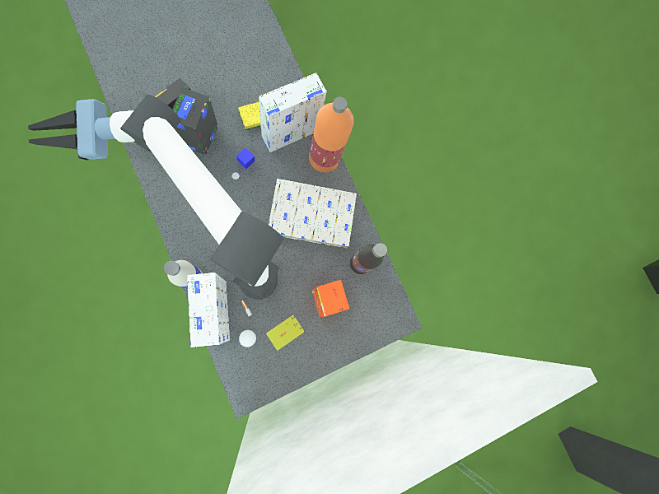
the box at <207, 309> or the book at <312, 213> nearer camera: the box
depth to the bottle at <368, 258>: 101 cm
point-to-point distance the ball at <247, 338>–the book at <312, 213>: 37 cm
the ball at <247, 338> distance from lens: 107 cm
Euclidean the spot at pixel <315, 426>–the bottle at <368, 258>: 39 cm
